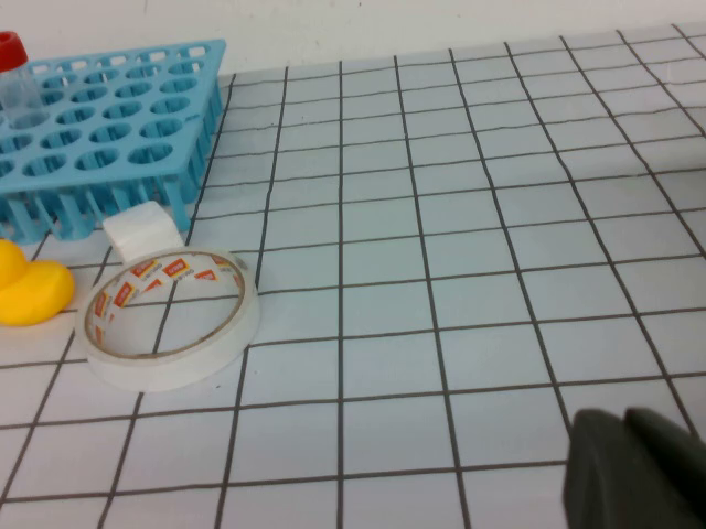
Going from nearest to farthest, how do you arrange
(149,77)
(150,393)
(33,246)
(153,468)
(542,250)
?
(153,468) < (150,393) < (542,250) < (33,246) < (149,77)

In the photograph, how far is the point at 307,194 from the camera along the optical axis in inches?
15.88

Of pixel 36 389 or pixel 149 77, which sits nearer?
pixel 36 389

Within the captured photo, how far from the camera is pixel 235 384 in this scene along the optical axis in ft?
0.97

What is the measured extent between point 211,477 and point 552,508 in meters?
0.13

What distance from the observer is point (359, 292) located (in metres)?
0.33

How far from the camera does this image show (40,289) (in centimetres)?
32.5

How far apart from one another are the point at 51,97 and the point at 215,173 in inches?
4.82

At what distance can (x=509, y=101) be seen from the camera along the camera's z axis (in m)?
0.47

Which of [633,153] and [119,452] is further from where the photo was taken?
[633,153]

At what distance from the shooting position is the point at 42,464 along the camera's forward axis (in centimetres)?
27.2

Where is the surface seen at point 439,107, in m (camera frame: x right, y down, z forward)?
(0.066, -0.117, 0.469)

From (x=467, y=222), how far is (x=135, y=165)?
182 millimetres

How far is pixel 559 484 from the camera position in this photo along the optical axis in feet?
0.80

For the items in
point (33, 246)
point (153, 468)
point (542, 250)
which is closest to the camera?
point (153, 468)

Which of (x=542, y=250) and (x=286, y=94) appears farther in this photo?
(x=286, y=94)

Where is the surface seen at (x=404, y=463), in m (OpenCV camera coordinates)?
(0.023, 0.074, 0.258)

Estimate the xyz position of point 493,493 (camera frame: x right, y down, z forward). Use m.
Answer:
(0.054, 0.081, 0.245)

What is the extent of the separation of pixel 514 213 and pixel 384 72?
204 millimetres

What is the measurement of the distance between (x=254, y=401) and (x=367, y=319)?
0.07m

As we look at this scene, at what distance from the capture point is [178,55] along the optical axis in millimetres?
475

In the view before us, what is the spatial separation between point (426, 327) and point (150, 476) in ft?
0.44

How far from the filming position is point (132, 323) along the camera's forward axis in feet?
1.08
